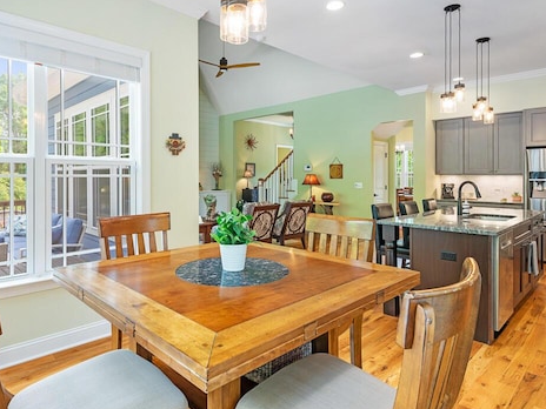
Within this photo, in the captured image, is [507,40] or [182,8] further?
[507,40]

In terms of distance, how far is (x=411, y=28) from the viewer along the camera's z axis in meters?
3.60

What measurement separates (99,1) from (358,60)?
3.22 metres

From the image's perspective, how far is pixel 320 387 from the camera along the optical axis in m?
1.22

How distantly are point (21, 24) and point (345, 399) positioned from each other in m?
2.74

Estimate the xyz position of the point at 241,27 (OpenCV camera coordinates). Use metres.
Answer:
(-0.14, -0.76, 1.48)

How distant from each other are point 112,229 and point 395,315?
8.32 feet

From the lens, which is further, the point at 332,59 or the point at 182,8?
the point at 332,59

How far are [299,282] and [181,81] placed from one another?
90.9 inches

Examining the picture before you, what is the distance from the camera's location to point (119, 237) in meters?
2.03

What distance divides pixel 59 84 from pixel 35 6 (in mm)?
501

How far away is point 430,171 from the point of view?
19.9 ft

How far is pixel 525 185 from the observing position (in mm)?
5360

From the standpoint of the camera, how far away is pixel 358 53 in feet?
14.2

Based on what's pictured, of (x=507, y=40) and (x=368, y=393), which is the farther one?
(x=507, y=40)

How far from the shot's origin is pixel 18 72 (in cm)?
226

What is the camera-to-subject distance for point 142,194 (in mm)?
2829

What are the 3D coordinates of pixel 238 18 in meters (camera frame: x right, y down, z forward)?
(-0.15, -0.79, 1.46)

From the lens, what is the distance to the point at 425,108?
19.5 feet

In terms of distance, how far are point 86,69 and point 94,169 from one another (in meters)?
0.74

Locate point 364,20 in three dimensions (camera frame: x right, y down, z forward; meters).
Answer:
(0.88, -1.79, 3.39)

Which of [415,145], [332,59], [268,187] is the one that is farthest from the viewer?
[268,187]

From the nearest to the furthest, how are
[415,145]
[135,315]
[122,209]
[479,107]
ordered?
[135,315] → [122,209] → [479,107] → [415,145]
